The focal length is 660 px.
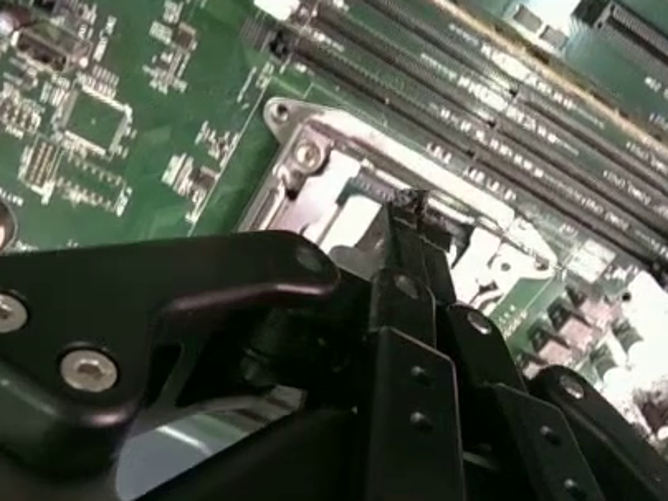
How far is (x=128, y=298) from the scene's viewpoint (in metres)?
0.085

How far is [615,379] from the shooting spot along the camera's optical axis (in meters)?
0.218

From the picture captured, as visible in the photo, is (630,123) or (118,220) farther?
(118,220)

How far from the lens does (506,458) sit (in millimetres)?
89

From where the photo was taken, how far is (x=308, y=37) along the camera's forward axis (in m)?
0.175

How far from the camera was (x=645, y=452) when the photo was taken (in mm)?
105

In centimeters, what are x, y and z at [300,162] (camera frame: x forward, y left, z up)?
(18.9, 1.0, 2.5)

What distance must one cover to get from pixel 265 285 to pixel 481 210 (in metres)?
0.113

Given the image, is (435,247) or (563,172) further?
(563,172)

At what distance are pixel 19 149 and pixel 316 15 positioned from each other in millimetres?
98

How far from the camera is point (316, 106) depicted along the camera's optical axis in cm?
18.6

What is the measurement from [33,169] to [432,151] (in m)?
0.120

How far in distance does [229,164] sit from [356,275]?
0.083m

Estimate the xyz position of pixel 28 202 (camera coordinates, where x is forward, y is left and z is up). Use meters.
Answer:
(0.206, 0.094, 0.015)

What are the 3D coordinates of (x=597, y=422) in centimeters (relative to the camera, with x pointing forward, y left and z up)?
(10.8, -4.5, -2.9)

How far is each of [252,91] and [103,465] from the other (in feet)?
0.439

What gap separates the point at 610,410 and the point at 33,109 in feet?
0.563

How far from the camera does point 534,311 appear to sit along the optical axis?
0.706 ft

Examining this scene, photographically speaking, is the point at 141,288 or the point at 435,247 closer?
the point at 141,288

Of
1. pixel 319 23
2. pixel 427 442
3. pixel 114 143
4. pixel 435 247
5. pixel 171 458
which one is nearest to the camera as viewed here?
pixel 427 442

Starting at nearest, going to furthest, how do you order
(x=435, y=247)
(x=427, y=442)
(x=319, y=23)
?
(x=427, y=442) < (x=435, y=247) < (x=319, y=23)

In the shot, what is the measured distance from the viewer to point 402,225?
5.82 inches

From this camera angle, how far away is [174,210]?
205 millimetres
